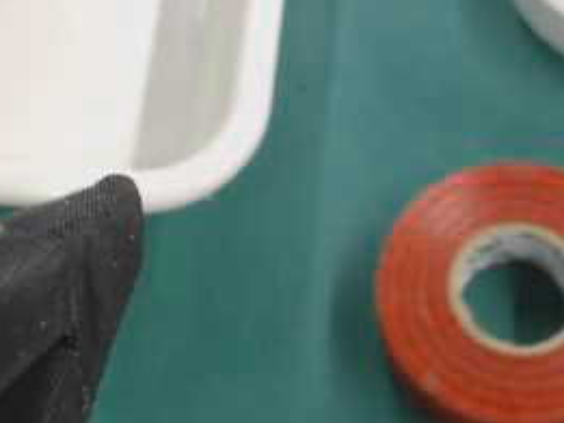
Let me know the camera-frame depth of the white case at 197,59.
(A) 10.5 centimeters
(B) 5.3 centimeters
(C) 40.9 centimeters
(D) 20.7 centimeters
C
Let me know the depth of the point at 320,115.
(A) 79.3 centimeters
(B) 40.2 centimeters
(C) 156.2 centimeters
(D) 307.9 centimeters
B
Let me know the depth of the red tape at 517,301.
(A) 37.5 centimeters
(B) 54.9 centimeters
A
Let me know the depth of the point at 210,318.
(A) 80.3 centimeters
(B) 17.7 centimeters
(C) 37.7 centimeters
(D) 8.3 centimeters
C
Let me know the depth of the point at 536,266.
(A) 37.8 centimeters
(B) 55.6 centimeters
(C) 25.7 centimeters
A
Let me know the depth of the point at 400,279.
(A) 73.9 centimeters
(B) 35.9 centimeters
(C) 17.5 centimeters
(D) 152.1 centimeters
B
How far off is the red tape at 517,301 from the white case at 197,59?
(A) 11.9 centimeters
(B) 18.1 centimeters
A
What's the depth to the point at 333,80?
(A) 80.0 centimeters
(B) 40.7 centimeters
B
